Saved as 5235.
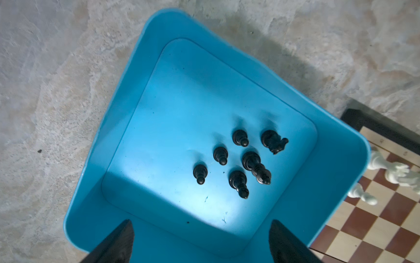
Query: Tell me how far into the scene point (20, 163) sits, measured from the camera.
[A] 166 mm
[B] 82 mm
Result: A
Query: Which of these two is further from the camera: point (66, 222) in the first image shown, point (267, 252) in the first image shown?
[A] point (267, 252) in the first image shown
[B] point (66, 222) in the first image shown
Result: A
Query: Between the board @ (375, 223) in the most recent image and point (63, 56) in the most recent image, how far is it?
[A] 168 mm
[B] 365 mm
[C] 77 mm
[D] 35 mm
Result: B
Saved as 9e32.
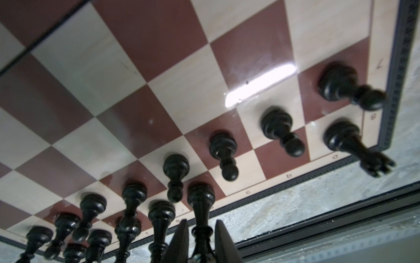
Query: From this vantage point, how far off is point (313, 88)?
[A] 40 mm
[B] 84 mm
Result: B
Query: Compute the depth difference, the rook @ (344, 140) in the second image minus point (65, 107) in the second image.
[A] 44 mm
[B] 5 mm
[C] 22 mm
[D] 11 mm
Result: C
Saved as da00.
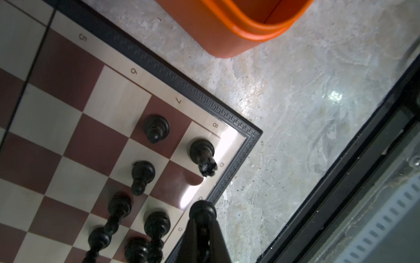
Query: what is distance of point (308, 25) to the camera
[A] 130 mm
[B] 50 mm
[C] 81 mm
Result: A
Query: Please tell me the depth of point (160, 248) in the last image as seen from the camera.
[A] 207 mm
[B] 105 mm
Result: B
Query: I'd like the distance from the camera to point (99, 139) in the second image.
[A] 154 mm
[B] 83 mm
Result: B
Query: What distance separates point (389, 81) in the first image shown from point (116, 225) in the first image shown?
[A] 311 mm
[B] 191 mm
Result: A
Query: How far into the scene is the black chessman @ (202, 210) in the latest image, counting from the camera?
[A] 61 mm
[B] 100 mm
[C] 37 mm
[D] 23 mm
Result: B
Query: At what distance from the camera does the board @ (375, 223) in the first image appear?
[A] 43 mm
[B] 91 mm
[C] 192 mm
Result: C
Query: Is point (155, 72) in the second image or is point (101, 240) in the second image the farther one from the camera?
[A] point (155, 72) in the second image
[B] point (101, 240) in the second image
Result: B
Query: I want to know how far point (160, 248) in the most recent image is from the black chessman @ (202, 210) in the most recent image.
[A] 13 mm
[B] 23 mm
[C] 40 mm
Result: C
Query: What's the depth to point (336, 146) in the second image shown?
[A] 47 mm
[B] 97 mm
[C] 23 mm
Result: B
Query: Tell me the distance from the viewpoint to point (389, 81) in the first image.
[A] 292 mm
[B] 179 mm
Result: B
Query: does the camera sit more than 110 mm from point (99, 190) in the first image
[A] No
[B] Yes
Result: B
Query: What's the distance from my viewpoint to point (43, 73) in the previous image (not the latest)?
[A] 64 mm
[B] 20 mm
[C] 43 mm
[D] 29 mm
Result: A
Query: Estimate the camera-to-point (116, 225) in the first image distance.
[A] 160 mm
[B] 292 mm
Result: A
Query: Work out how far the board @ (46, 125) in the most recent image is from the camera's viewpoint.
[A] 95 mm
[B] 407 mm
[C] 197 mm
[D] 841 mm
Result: A
